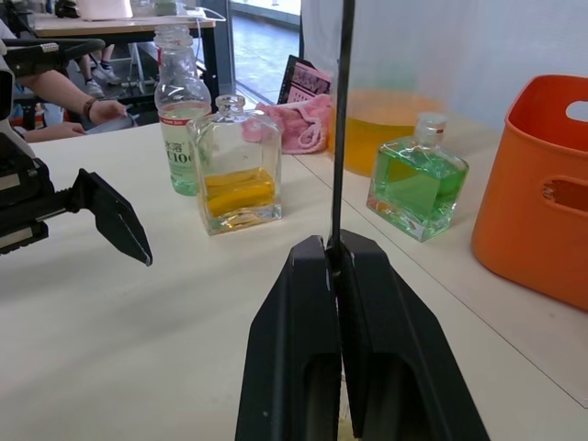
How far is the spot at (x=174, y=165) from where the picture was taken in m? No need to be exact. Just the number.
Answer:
0.45
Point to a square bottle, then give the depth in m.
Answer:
(x=234, y=167), 0.38 meters
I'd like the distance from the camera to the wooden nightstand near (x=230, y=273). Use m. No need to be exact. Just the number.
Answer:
no wooden nightstand in view
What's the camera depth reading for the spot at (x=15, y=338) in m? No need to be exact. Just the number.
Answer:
0.28
